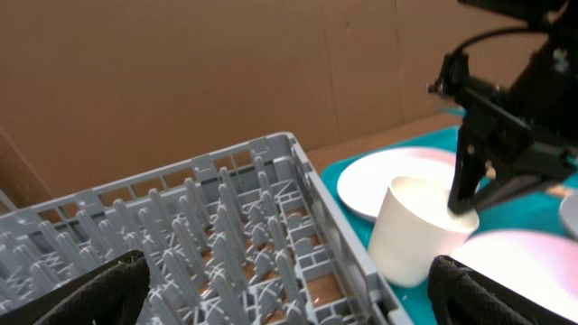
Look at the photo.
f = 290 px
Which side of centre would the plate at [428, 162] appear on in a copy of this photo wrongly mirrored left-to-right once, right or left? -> left
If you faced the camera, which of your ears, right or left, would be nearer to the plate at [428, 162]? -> left
